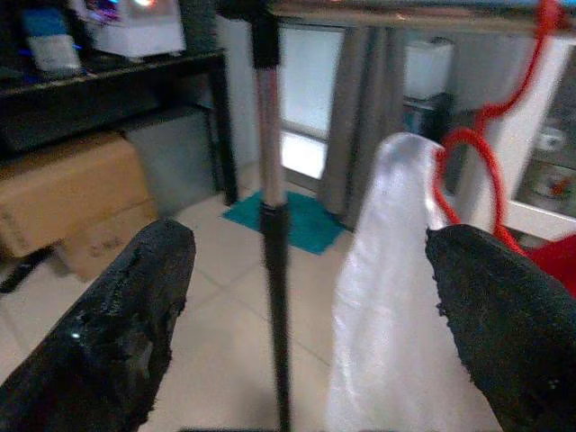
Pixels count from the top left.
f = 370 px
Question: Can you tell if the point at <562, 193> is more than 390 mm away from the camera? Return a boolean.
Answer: true

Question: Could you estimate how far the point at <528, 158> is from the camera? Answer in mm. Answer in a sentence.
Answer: I'd say 716 mm.

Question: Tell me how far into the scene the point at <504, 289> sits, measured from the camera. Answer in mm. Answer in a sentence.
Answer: The camera is 72 mm from the point at <504, 289>.

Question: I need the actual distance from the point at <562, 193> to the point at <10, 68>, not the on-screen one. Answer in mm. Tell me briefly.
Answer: roughly 1296 mm

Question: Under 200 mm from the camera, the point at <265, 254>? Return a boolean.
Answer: false

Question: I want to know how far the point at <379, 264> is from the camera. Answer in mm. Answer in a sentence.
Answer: The depth is 339 mm.

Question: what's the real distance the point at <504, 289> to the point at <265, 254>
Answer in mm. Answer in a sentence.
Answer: I'd say 286 mm.

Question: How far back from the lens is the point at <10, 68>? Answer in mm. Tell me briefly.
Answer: Around 857 mm.

